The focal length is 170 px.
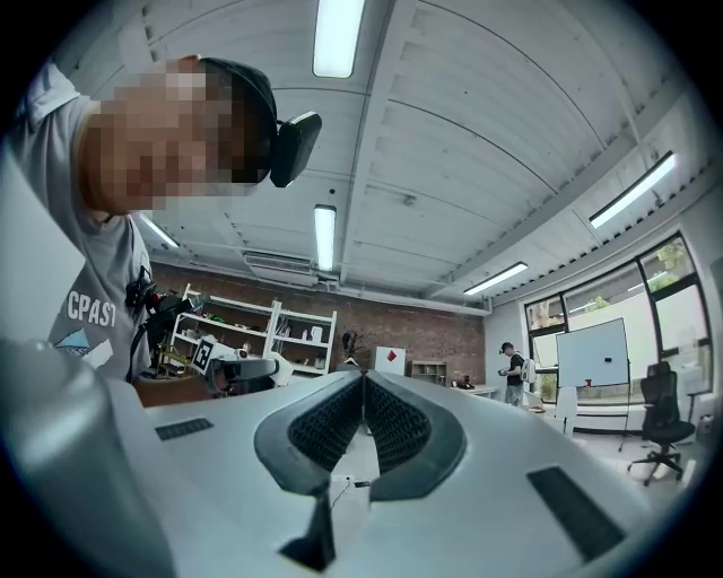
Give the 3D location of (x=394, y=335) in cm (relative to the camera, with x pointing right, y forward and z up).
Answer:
(67.9, 359.5, -99.9)

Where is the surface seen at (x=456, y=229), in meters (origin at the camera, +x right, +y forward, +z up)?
(1.178, 1.947, 0.752)

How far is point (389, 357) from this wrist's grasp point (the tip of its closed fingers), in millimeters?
2960

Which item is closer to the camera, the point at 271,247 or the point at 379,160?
the point at 379,160

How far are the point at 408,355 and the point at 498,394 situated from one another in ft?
8.16

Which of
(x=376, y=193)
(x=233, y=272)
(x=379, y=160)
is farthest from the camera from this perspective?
(x=233, y=272)

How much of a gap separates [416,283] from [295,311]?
2.62 meters

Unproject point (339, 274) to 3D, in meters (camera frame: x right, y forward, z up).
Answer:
(-0.471, 3.390, 0.289)

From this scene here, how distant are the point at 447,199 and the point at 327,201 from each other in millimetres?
1315

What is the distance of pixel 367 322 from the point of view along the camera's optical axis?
3597 mm

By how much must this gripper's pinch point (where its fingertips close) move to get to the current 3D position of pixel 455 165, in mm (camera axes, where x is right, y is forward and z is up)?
(813, 1095, 1135)

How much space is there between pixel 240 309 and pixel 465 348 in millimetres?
5216

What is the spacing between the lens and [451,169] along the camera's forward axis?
1.25 meters

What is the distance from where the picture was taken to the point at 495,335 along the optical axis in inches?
142.65

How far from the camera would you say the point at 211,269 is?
3320 millimetres

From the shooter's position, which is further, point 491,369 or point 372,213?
point 491,369

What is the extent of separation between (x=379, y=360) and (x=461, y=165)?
283.8cm

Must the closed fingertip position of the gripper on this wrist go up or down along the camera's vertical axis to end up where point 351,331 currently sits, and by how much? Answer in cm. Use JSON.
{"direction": "down", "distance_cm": 81.0}

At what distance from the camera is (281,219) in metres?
2.14

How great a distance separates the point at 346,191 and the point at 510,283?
3.69 metres

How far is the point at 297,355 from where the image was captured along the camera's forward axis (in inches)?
121.21

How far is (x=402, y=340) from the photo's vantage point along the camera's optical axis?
11.774 feet

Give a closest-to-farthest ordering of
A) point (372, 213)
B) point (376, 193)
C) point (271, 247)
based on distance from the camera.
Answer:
point (376, 193)
point (372, 213)
point (271, 247)

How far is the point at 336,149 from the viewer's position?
1234 mm

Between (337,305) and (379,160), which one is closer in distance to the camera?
(379,160)

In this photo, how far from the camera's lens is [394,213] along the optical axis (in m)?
1.88

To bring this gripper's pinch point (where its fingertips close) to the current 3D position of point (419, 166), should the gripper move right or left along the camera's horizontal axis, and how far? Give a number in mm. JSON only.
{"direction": "right", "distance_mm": 505}
